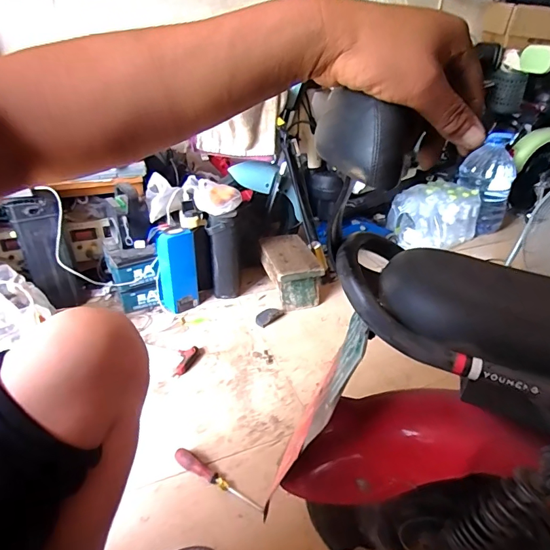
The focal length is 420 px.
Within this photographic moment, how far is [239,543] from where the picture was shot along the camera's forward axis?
0.768m

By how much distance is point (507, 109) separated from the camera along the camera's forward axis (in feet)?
6.951

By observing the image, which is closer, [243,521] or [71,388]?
[71,388]

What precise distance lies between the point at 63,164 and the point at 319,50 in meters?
0.200

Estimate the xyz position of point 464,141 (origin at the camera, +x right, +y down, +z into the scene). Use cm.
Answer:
(13.9, -9.8, 30.2)

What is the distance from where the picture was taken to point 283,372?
3.815ft

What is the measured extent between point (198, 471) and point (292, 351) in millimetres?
448

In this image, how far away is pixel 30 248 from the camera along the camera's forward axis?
1316 millimetres

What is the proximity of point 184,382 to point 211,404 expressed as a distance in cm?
11.1

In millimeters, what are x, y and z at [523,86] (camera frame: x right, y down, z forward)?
(1232, -932, 2028)

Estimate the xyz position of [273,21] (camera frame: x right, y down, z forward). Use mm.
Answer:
(-1, -164, 272)

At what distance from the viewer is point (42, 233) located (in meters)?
1.293

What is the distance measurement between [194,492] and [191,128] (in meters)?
0.775

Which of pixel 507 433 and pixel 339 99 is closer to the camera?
pixel 339 99

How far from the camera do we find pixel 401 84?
269mm

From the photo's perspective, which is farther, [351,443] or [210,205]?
[210,205]

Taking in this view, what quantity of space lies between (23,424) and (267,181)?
123.3cm

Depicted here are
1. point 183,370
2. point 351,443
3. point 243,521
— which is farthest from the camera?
point 183,370

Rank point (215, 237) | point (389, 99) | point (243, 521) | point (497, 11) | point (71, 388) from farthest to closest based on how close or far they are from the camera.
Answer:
point (497, 11) → point (215, 237) → point (243, 521) → point (71, 388) → point (389, 99)

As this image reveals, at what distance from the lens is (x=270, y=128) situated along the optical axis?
4.569 ft

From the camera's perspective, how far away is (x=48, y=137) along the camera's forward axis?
0.301m

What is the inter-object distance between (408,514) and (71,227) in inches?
51.42

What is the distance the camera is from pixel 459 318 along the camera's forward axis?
37.2 centimetres
